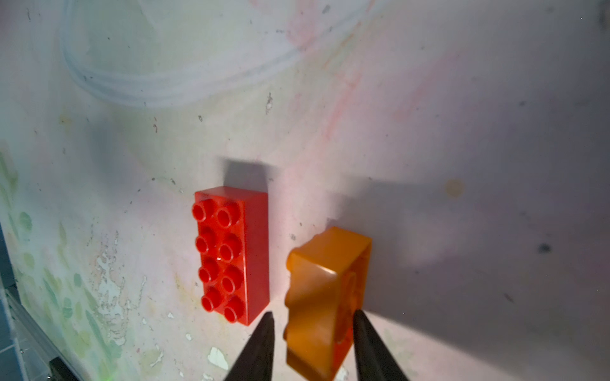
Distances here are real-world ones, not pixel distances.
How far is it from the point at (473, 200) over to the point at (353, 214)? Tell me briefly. I'd say 0.043 m.
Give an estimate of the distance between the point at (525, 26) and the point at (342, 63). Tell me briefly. It's about 0.055 m.
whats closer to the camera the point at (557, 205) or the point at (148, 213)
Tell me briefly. Looks like the point at (557, 205).
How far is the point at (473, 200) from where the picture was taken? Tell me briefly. About 0.076 m.
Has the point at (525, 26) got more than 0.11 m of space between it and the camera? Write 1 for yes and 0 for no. 0
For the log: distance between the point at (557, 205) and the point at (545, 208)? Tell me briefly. Around 0.003 m, point to point.
